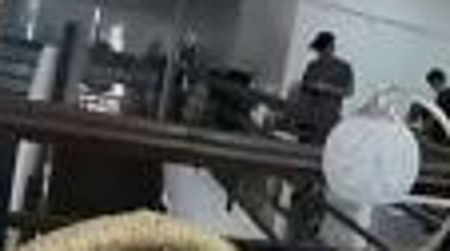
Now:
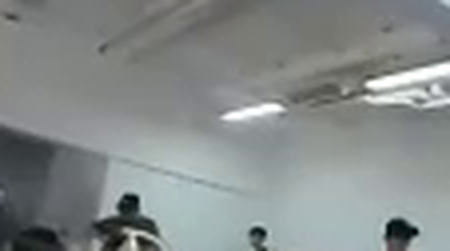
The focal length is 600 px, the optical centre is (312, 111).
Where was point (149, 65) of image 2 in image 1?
out of view
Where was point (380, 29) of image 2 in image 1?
out of view
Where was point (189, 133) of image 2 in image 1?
out of view
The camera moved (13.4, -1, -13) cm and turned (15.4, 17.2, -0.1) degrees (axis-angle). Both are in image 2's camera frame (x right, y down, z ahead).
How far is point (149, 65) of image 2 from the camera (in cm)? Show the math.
Same point in image 1: out of view, so can't triangulate
Depth ≈ 654.1 cm
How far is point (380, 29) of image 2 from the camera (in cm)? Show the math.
Same point in image 1: out of view, so can't triangulate
Depth ≈ 523.1 cm
